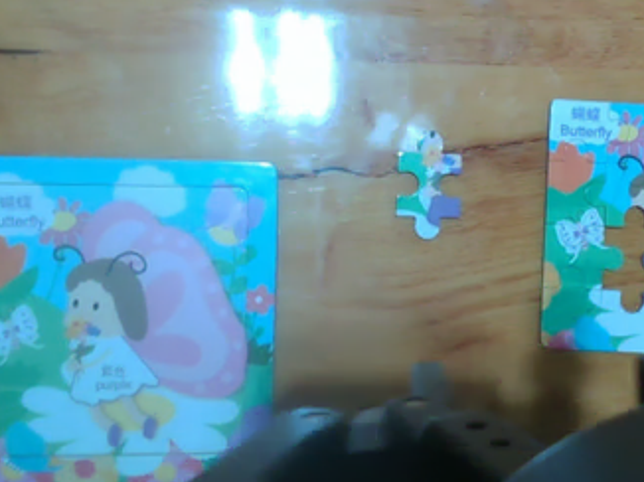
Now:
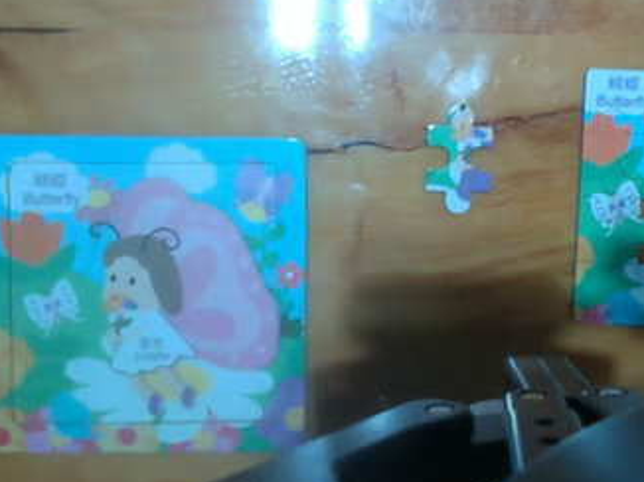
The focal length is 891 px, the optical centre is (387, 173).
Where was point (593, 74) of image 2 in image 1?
[557, 104]
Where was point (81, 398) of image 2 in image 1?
[38, 428]
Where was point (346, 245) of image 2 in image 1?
[316, 271]
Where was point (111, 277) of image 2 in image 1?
[74, 302]
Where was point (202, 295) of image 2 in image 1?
[167, 321]
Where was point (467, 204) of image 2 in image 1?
[436, 230]
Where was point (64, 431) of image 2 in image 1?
[18, 464]
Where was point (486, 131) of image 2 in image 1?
[455, 158]
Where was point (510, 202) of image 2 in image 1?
[478, 228]
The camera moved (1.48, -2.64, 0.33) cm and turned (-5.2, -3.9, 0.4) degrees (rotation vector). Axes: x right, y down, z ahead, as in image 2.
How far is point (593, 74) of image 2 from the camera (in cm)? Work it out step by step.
Same point in image 1: (557, 104)
Lens distortion: small
Corrected for the turn = (557, 104) rotated by (5.2, 3.9, -0.4) degrees = (622, 19)
Shift in y = 19 - 74 = -55 px
Pixels from centre = 19 - 173 = -154 px
Depth = (focal length * move down - pixels from centre * move ahead) / shift = (891 * (-2.64) - (-154) * 0.33) / (-55) = (-2352.24 - (-50.82)) / (-55) = -2301.42 / (-55) = 41.8 cm
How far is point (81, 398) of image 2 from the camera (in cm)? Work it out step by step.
Same point in image 1: (38, 428)
Lens distortion: small
Corrected for the turn = (38, 428) rotated by (5.2, 3.9, -0.4) degrees = (114, 340)
Shift in y = 340 - 398 = -58 px
Pixels from centre = 340 - 173 = 167 px
Depth = (focal length * move down - pixels from centre * move ahead) / shift = (891 * (-2.64) - 167 * 0.33) / (-58) = (-2352.24 - 55.11) / (-58) = -2407.35 / (-58) = 41.5 cm
